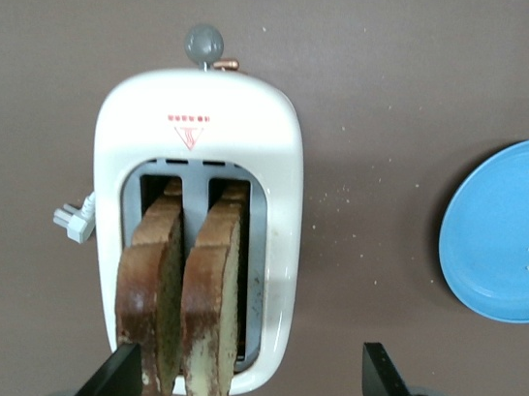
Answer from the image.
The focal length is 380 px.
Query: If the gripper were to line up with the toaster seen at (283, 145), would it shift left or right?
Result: The answer is right.
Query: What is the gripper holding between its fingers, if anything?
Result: Nothing, it is open
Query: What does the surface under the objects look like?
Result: It is a plain greyish-brown surface with some crumbs scattered on it.
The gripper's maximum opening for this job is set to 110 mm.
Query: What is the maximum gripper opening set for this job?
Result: 110 mm
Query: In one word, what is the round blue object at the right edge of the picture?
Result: Plate
